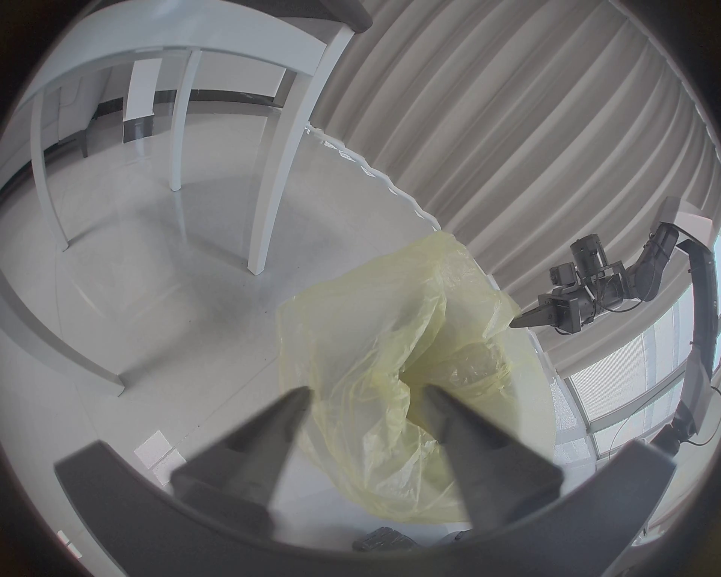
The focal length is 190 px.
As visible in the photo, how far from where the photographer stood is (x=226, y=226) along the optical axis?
40.8 centimetres

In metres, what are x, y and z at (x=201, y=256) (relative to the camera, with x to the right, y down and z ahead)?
(-0.341, -0.069, 0.337)

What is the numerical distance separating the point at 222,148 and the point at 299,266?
2.232 ft

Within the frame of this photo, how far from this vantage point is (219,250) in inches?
14.51

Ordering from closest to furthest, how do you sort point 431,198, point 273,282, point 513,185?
point 273,282, point 513,185, point 431,198

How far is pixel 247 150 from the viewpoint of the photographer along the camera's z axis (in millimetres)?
648

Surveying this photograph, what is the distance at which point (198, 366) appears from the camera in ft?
0.785

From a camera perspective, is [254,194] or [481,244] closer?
[254,194]

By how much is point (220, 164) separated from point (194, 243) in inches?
16.11

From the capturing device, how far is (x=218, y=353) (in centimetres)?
26.9

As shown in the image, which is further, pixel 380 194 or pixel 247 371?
pixel 380 194

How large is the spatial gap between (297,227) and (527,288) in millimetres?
1335

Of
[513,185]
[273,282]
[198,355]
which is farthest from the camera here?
[513,185]

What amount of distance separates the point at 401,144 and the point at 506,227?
830mm

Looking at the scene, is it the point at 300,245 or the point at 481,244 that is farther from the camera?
the point at 481,244

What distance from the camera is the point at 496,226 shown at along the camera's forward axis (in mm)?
961

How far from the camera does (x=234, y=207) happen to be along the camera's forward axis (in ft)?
1.493

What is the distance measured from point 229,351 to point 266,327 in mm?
82

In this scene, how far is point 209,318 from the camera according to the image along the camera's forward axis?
29.0cm

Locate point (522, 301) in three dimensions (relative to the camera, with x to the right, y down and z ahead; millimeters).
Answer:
(1043, 86, 1043)

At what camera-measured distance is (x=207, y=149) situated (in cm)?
52.7

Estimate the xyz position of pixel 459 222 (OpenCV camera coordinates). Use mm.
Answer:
(601, -406, 1083)

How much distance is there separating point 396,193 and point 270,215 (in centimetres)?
110.6
